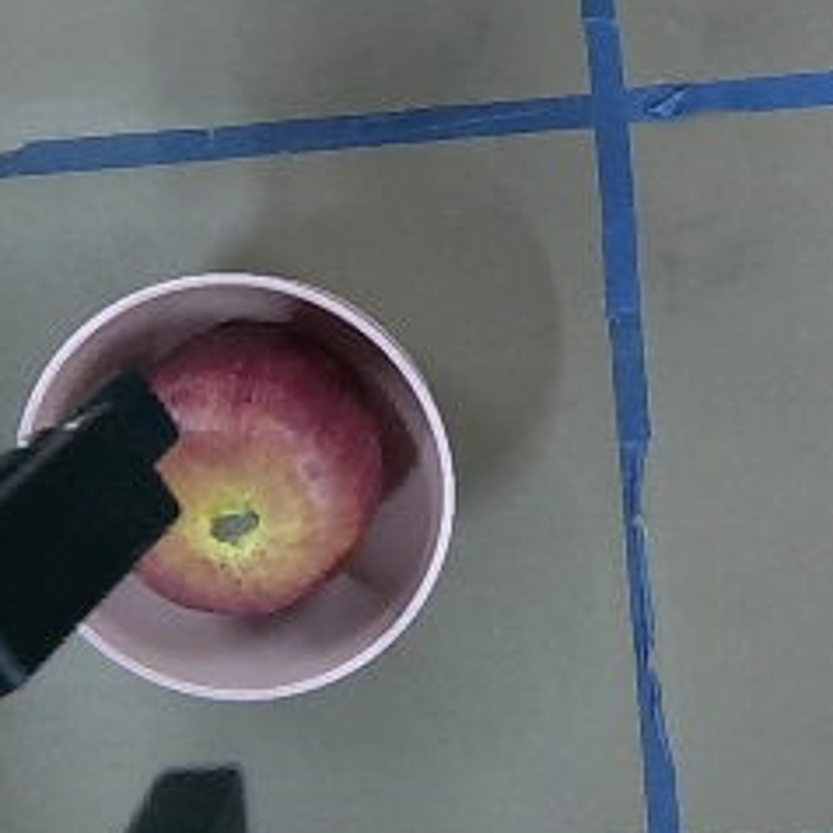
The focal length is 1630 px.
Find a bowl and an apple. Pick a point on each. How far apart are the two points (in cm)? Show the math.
Bowl: at (197, 652), depth ≈ 45.8 cm
Apple: at (274, 470), depth ≈ 42.7 cm
Offset in the image plane ≈ 6.3 cm
Depth offset = 45.8 - 42.7 = 3.1 cm
Straight-line distance = √(offset in the image plane² + depth offset²) = √(6.3² + 3.1²) = 7.0 cm
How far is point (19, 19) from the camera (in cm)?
47.3
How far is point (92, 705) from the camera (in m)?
0.504
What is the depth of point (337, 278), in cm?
48.3
